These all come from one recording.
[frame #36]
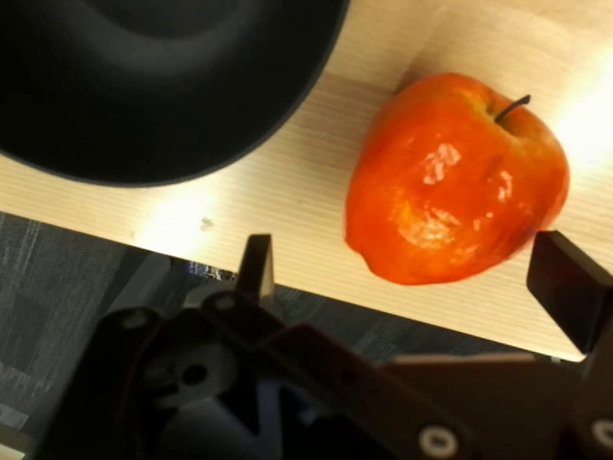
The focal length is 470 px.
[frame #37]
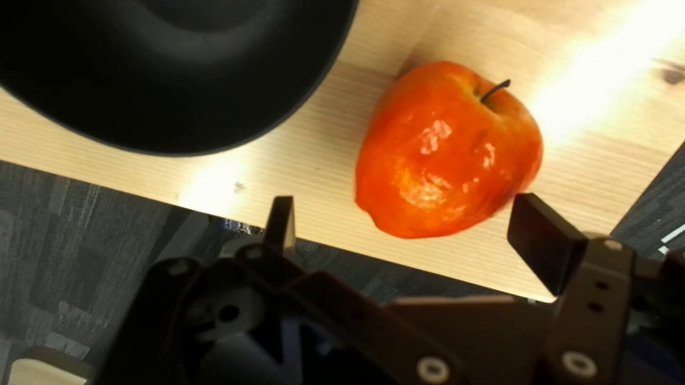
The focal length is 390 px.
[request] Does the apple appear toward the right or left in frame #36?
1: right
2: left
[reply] 1
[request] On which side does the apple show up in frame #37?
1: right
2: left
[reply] 1
